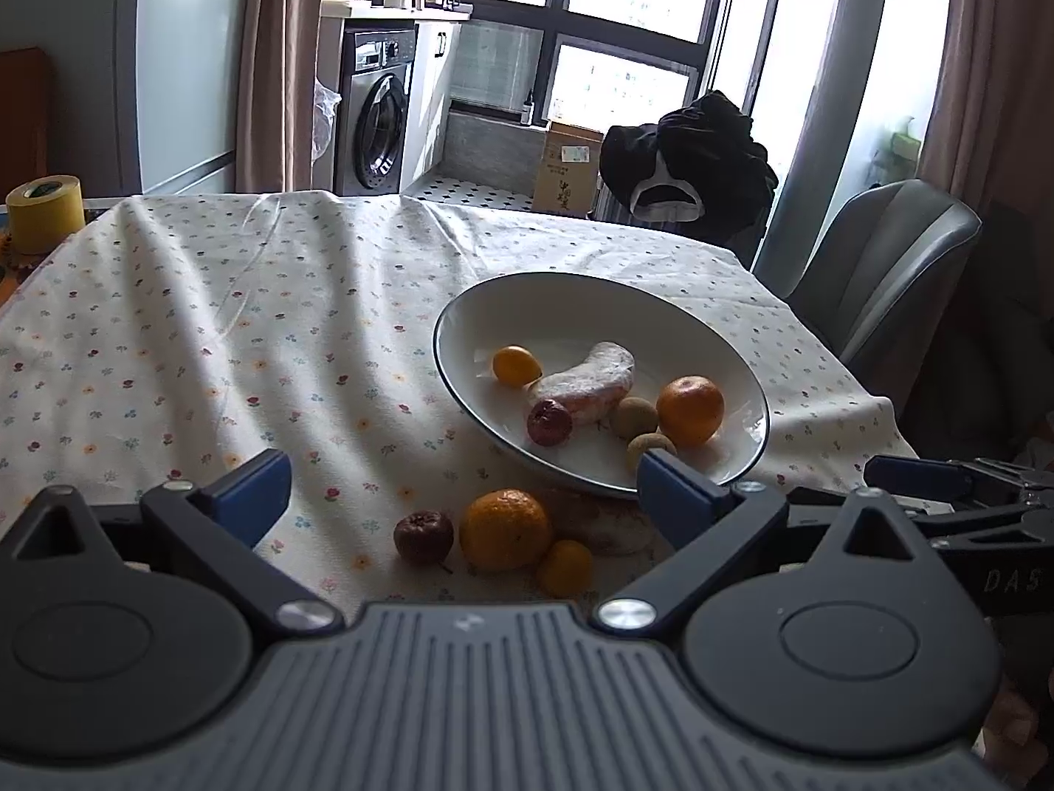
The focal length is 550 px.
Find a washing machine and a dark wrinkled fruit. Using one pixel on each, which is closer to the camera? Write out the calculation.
Washing machine: pixel (376, 55), depth ≈ 168.2 cm
Dark wrinkled fruit: pixel (425, 535), depth ≈ 21.7 cm
Comparison: 21.7 < 168.2
Closer to the camera: dark wrinkled fruit
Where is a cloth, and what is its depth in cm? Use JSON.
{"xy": [191, 335], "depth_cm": 31.1}
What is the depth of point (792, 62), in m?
1.407
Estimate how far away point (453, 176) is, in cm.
294.7
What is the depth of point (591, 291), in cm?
39.2
